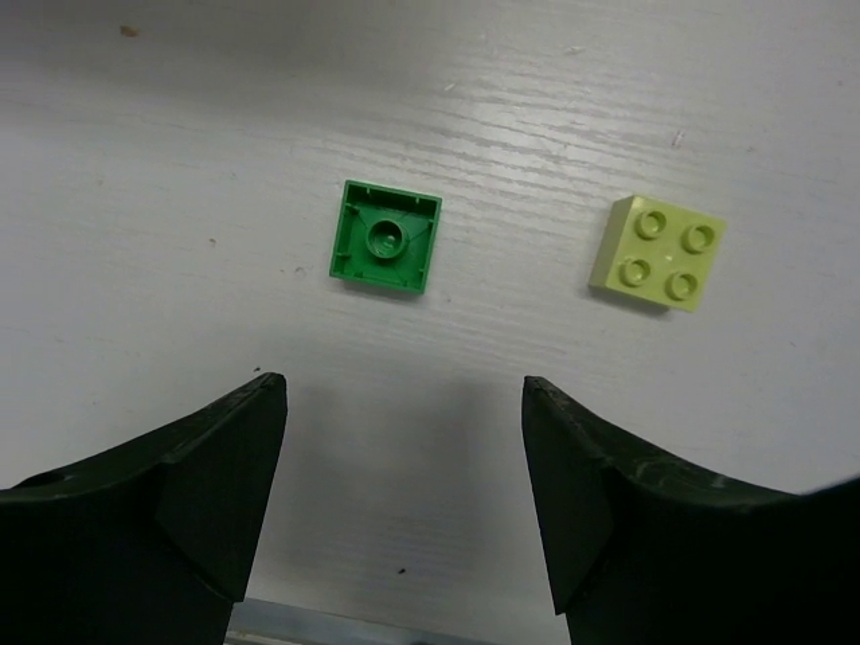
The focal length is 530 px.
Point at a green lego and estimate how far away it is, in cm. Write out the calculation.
Position in the image: (386, 229)
Endpoints: (338, 228), (432, 246)
Apparent size = sqrt((432 - 338)^2 + (246 - 228)^2) = 96 px
True size: about 3.3 cm
Depth = focal length * true size / apparent size = 530 * 3.3 / 96 = 18.2 cm
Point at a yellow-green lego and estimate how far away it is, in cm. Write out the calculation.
Position in the image: (659, 247)
Endpoints: (604, 236), (709, 268)
Apparent size = sqrt((709 - 604)^2 + (268 - 236)^2) = 110 px
True size: about 3.5 cm
Depth = focal length * true size / apparent size = 530 * 3.5 / 110 = 16.9 cm
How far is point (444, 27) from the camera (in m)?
0.184
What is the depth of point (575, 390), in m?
0.197
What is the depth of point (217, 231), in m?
0.195
